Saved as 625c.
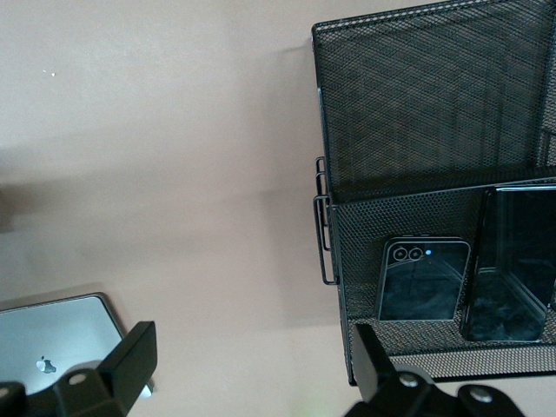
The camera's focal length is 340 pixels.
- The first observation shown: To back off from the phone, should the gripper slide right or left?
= left
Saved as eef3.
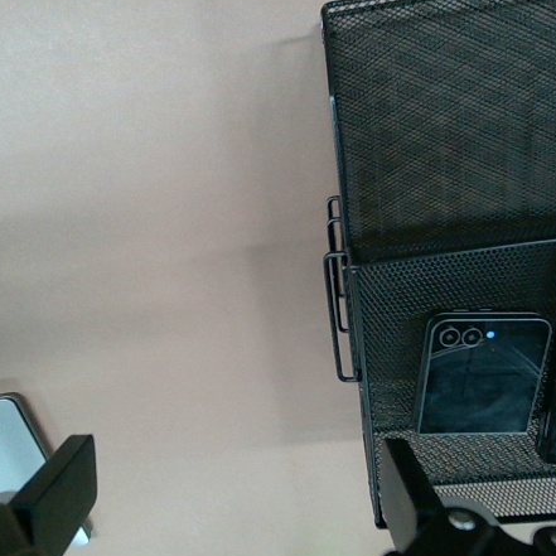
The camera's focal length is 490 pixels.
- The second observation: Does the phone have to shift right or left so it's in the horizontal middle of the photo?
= left
